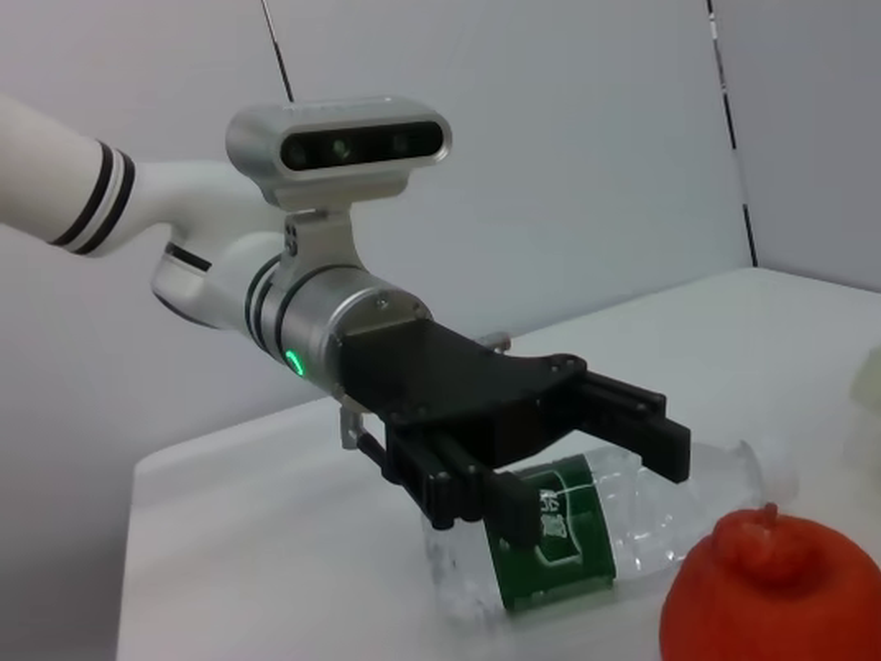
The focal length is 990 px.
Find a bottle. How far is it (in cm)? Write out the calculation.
Position in the image: (622, 536)
Edge pixels: (432, 564), (791, 466)
Size in pixels = sqrt((791 - 432)^2 + (564 - 466)^2) = 372 px
Physical size: about 20.6 cm
Distance from the camera = focal length * physical size / size in pixels = 990 * 20.6 / 372 = 54.8 cm
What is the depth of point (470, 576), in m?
0.515
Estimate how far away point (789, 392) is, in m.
0.671
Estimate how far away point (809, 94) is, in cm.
84.3
